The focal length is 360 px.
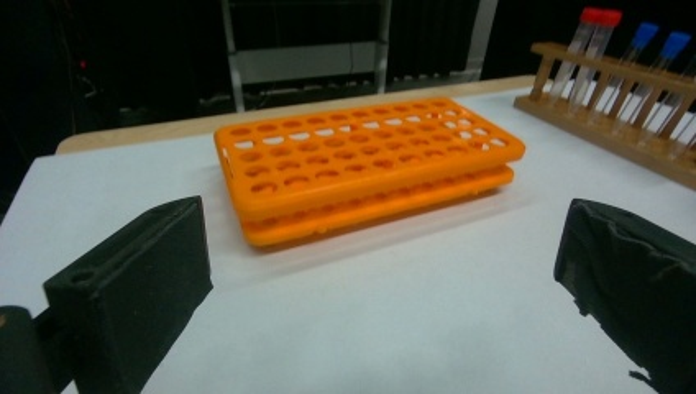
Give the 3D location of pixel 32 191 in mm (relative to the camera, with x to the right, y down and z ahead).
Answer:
(-274, -6, 307)

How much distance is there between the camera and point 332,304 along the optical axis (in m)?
0.222

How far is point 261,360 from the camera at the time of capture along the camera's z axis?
0.625 feet

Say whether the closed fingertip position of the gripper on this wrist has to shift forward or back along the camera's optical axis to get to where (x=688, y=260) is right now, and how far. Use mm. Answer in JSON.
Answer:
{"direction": "back", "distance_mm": 53}

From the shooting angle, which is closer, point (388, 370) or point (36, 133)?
point (388, 370)

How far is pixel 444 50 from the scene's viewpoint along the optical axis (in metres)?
2.506

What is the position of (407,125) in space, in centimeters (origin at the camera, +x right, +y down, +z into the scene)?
(5.5, -6.6, 32.6)

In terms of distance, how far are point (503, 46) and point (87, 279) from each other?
1.647m

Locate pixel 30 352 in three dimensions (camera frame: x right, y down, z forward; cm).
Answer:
(-4.3, 2.1, 4.8)

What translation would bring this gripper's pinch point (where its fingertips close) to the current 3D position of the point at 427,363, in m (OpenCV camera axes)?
(0.033, 0.082, 0.078)

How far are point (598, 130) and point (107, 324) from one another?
498mm

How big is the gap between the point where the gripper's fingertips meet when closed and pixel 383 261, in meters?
0.145

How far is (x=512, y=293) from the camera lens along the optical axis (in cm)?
23.3

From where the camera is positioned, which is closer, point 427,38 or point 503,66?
point 503,66

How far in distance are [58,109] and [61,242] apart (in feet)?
3.971

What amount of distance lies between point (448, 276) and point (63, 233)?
28.4cm

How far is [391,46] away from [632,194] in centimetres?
221.2

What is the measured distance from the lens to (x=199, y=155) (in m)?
0.367

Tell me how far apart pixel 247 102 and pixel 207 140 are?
70.29 inches

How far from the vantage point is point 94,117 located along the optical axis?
1.387 metres

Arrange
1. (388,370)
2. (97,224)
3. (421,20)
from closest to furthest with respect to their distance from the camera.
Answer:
(388,370), (97,224), (421,20)

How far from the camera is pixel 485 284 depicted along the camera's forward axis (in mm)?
239

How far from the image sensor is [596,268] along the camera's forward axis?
7.7 cm

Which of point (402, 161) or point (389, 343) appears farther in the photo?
point (402, 161)

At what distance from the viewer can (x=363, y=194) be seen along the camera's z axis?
10.05 inches

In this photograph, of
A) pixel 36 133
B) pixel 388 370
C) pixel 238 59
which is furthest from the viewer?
pixel 238 59

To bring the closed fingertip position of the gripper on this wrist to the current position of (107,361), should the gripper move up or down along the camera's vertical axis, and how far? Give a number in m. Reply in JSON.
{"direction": "down", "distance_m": 0.020}
